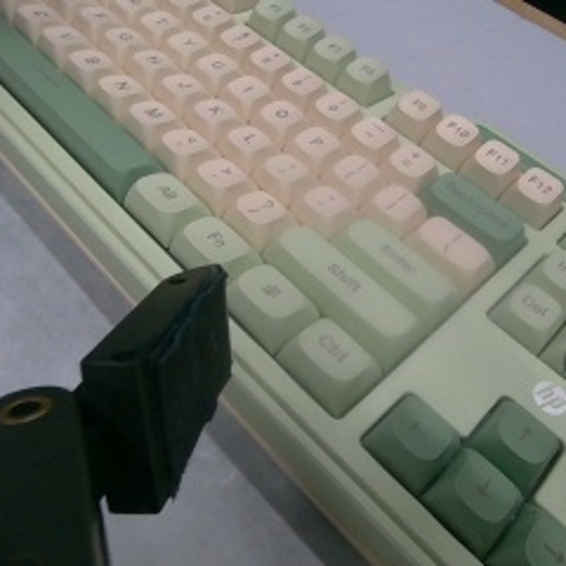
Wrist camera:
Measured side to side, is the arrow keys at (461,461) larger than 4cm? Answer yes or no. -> No
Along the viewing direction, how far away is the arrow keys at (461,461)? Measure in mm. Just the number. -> 120
